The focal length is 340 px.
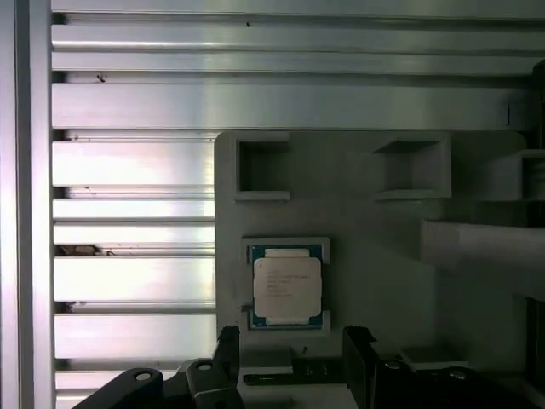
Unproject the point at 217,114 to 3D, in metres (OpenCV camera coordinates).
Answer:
(-0.036, -0.064, 0.227)

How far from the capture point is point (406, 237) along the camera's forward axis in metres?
0.227

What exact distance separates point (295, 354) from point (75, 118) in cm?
21.7

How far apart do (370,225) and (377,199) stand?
18mm

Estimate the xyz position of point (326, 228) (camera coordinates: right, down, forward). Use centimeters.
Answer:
(3.7, 1.3, 22.4)

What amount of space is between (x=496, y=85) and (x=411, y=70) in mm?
61

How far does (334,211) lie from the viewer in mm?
225

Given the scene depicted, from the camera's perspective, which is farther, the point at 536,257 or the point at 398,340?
the point at 398,340

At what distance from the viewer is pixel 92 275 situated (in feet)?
0.745

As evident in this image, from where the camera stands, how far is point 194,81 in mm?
227

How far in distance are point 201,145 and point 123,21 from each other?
99 mm

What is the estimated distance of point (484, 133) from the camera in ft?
0.746

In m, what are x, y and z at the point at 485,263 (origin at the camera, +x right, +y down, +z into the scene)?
(0.105, 0.026, 0.163)

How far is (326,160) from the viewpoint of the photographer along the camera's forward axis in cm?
22.4

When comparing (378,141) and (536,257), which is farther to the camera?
(378,141)

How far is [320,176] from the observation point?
22.4 centimetres

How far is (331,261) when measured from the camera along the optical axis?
22.5 centimetres

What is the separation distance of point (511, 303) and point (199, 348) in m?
0.216

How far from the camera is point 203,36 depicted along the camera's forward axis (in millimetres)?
226

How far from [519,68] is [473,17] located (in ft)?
0.157

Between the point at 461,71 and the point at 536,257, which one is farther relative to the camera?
the point at 461,71
